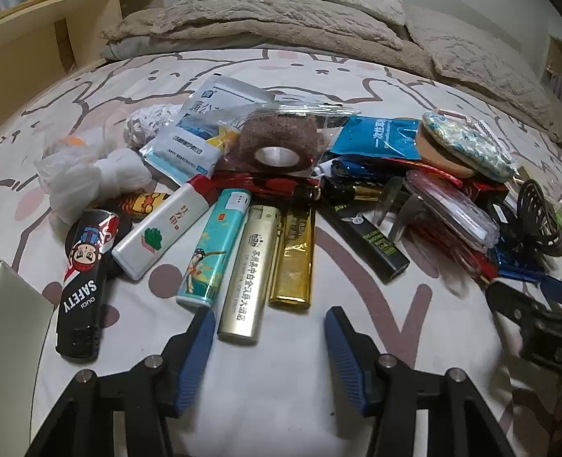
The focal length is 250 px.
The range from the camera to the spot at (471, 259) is 11.7 centimetres.
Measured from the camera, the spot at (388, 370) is 6.6 centimetres away.
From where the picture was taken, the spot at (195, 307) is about 11.2 centimetres away.
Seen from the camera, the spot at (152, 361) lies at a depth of 6.7 centimetres.
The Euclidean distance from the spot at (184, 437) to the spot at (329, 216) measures 14.4 centimetres.
